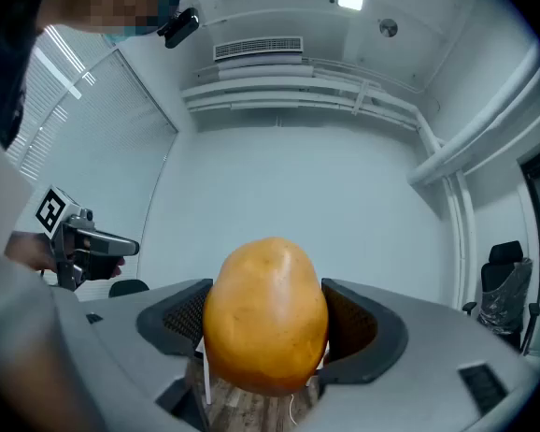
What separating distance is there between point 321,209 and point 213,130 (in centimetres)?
174.2

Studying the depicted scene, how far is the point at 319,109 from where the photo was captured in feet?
5.57

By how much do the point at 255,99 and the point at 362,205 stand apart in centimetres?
168.7

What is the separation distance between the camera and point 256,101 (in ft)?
4.56

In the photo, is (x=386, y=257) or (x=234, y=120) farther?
(x=234, y=120)

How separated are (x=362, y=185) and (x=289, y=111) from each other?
1406 mm

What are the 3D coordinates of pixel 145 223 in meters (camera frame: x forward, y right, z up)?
(1.080, -1.181, -0.076)

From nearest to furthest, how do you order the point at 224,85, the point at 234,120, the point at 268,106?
the point at 224,85, the point at 268,106, the point at 234,120

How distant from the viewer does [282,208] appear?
1.36 metres

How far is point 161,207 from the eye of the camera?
125.2 centimetres

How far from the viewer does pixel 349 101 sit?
1.24 m

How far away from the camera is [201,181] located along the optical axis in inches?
58.31

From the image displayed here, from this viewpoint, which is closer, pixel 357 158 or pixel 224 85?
pixel 224 85

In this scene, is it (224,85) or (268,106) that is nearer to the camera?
(224,85)

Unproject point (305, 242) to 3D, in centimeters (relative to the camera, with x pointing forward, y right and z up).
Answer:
(126.7, 33.0, -24.6)

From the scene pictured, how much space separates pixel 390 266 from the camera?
45.22 inches

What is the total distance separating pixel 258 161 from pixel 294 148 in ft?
1.50

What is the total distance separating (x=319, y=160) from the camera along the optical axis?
1.48 m

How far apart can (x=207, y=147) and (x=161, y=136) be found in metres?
0.60

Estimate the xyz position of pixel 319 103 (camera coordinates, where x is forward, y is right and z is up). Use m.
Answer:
(1.350, 0.588, 1.336)

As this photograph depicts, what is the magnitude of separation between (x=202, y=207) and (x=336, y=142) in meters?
1.75

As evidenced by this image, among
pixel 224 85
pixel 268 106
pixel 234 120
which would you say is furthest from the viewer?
pixel 234 120

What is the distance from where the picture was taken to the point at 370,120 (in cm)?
162.9
